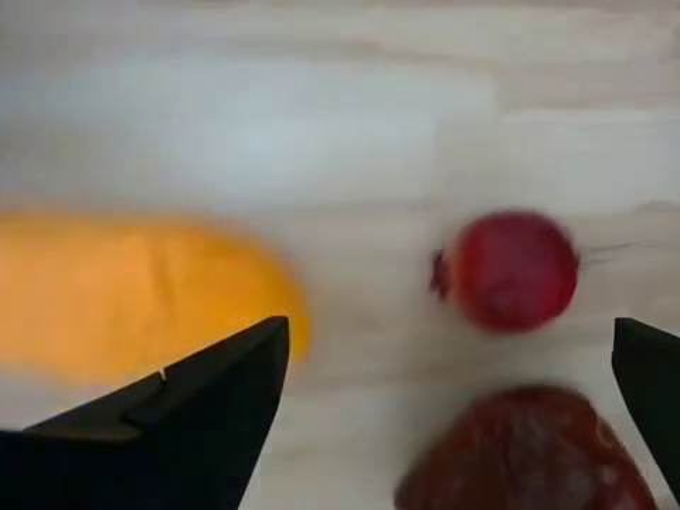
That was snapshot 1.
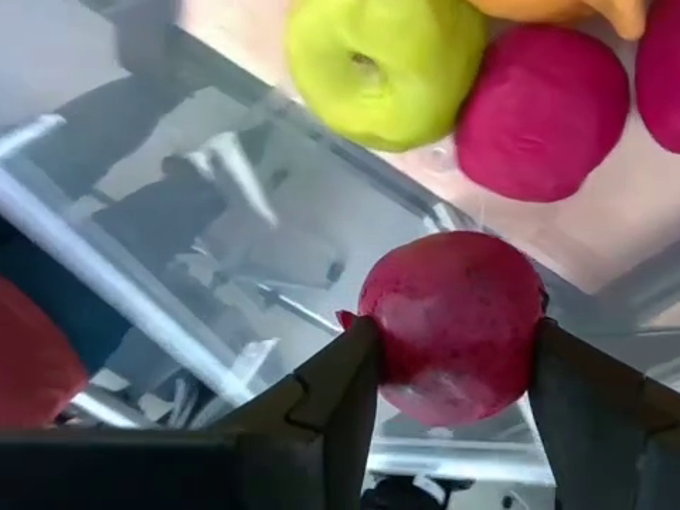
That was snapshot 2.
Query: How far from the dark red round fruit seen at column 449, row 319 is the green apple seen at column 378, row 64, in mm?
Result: 91 millimetres.
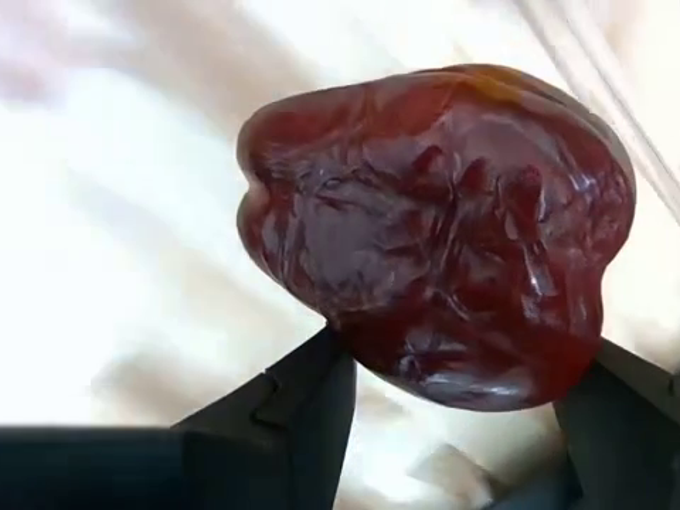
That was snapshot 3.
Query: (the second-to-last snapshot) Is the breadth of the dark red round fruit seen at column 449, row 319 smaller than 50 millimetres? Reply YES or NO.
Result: YES.
